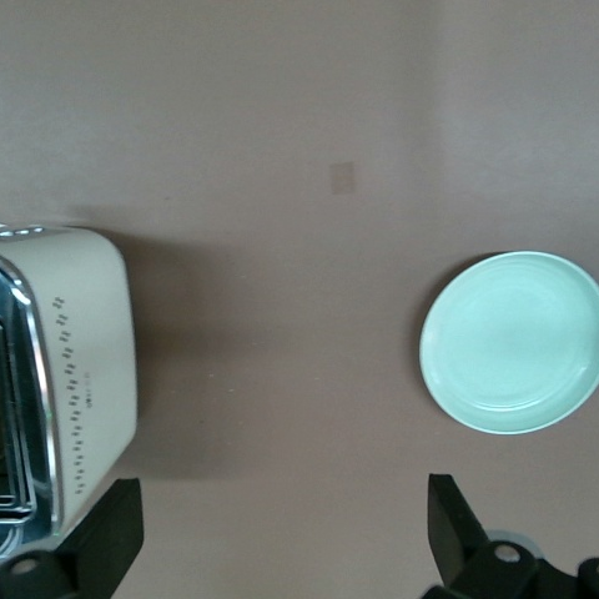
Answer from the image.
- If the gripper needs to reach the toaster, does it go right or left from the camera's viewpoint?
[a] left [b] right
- a
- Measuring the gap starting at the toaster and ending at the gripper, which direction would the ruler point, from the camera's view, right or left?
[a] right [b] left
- a
